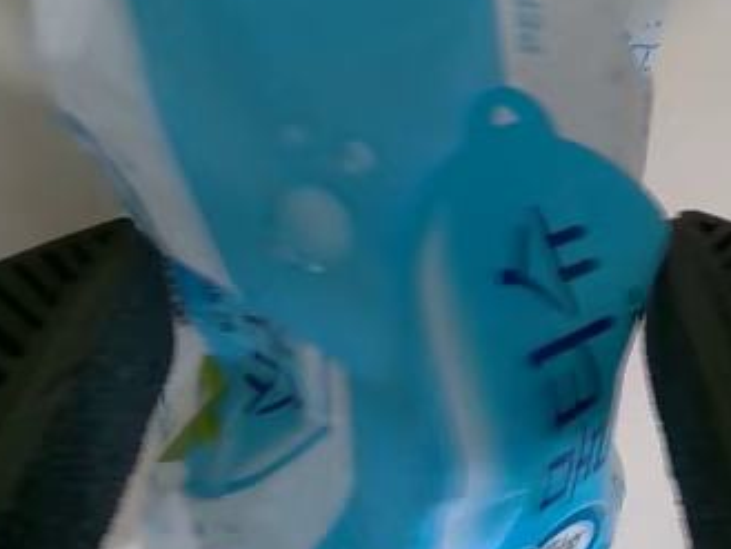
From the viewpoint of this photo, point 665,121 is 7 inches away.
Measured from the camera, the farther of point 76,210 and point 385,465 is point 76,210.
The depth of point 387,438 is 4 inches.
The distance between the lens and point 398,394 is 4 inches.
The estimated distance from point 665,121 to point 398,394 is 4 inches.
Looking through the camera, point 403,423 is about 4 inches away.
